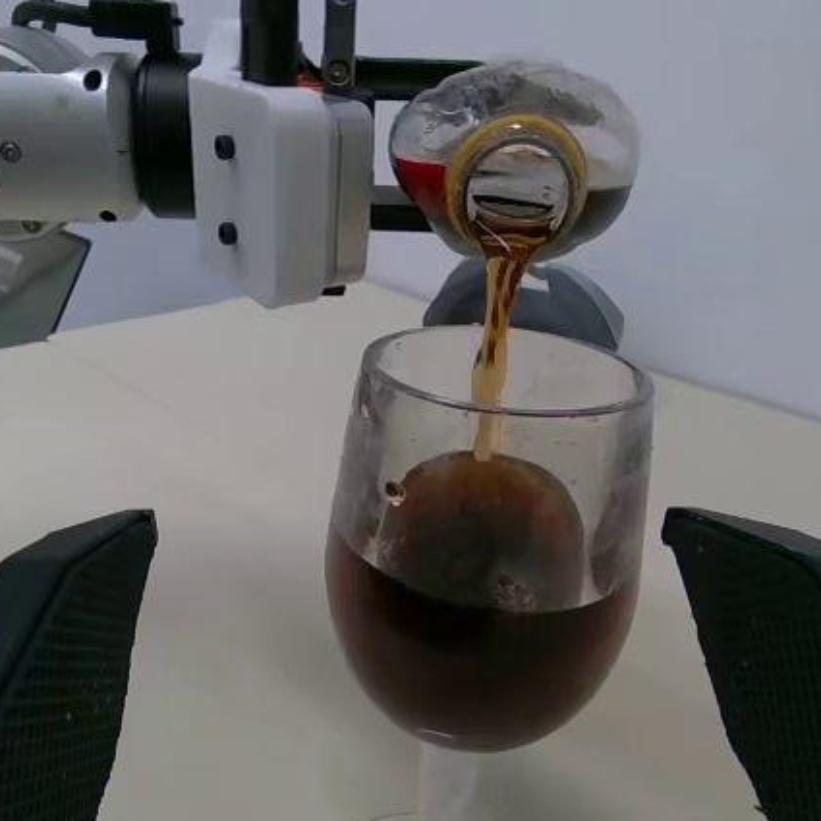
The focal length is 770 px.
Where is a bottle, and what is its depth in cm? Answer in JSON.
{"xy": [518, 147], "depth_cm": 16.1}
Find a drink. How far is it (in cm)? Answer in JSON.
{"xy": [474, 636], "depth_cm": 15.2}
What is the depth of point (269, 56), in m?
0.173
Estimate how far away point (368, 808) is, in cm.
25.0
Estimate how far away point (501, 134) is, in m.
0.161
